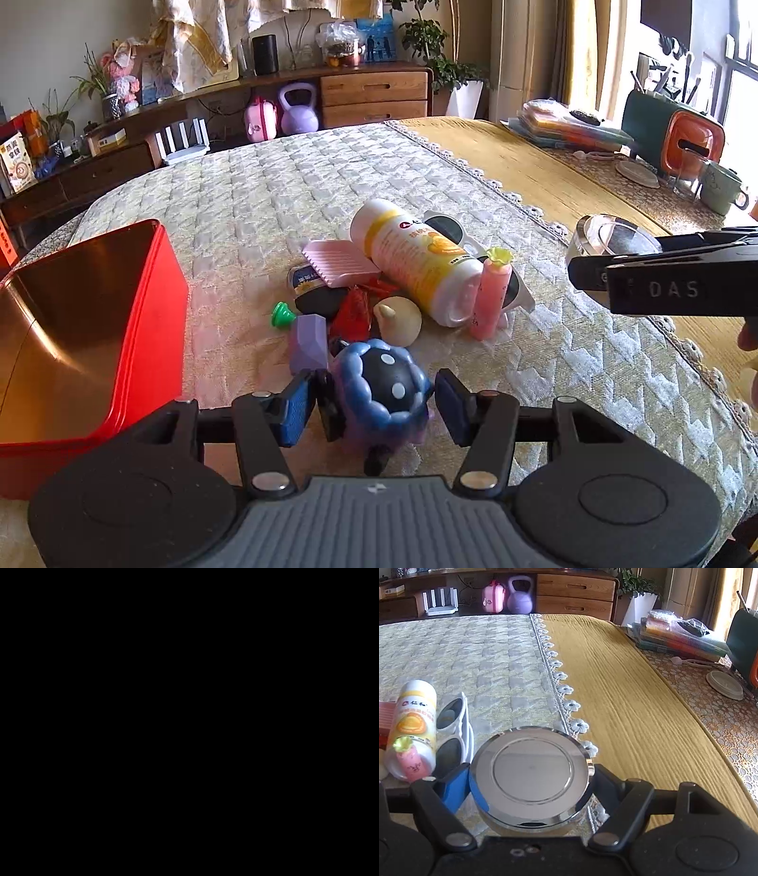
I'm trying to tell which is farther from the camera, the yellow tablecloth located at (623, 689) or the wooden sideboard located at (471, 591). The wooden sideboard.
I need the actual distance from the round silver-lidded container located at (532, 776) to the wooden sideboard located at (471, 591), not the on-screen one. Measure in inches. 76.6 inches.
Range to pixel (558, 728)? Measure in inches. 10.4 inches.
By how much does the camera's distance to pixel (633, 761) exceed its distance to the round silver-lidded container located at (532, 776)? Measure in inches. 5.1 inches.
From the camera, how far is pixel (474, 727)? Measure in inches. 9.7 inches.
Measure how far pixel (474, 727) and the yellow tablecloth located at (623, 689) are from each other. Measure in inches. 8.0 inches.
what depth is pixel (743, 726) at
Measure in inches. 12.4 inches.
